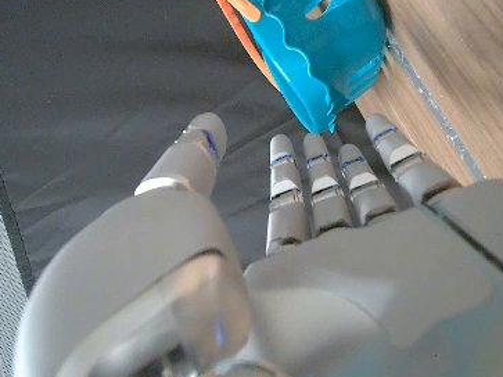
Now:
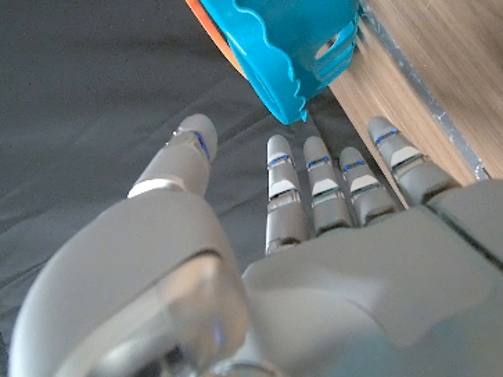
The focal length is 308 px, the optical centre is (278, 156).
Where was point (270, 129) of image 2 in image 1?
[293, 132]
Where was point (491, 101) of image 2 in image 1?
[494, 134]
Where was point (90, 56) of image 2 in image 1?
[127, 57]
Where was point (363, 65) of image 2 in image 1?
[387, 85]
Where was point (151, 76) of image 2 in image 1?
[183, 78]
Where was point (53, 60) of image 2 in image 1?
[92, 59]
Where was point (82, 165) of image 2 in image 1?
[118, 158]
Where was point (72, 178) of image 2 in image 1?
[109, 169]
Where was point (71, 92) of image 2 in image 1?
[109, 90]
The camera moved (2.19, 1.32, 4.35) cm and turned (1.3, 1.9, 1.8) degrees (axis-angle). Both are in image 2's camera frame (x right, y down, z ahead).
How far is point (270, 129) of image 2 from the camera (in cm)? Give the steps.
In image 1: (293, 132)
Lens distortion: small
Without the rotation = (293, 132) rotated by (-1.3, -1.9, -1.8) degrees = (282, 139)
Shift in x = 282 - 270 = 12 px
Pixels from centre = 282 - 278 = 4 px
Depth = (focal length * move right - pixels from centre * move ahead) / shift = (308 * 2.19 - 4 * 4.35) / 12 = (674.52 - 17.4) / 12 = 657.12 / 12 = 54.8 cm
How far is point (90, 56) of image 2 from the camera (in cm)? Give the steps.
In image 1: (127, 57)
Lens distortion: small, but non-square pixels can throw off triangulation
Depth by eye ~ 64.2 cm
